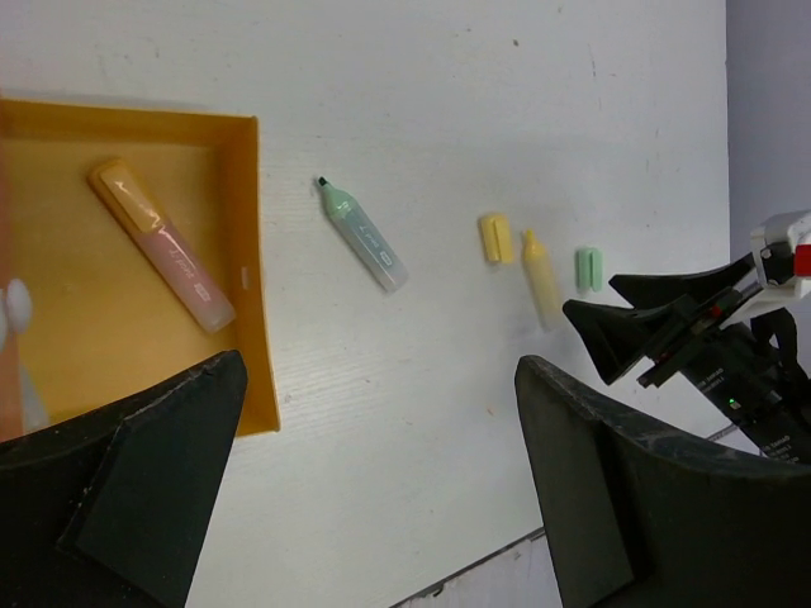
the orange-pink marker at column 114, row 183 how wide
Give it in inches.

0.9 inches

Distance, the orange-pink marker at column 114, row 183 to the yellow highlighter at column 539, row 271 (inches)?

14.3 inches

Can you estimate how long the orange-pink marker at column 114, row 183 is (inches)?

4.5 inches

Give the depth of the yellow highlighter at column 539, row 271 relative to the camera. Give it in inches.

19.0 inches

